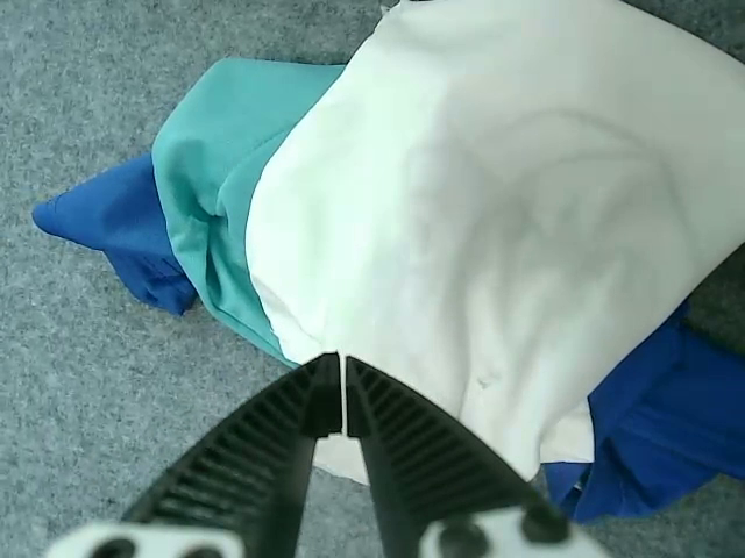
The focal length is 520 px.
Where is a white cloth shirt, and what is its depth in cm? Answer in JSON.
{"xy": [510, 186], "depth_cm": 19.1}
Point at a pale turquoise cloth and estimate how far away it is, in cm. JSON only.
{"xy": [215, 142], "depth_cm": 21.7}
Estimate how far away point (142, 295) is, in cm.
28.4
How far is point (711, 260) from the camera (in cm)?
20.4
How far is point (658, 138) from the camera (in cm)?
19.2
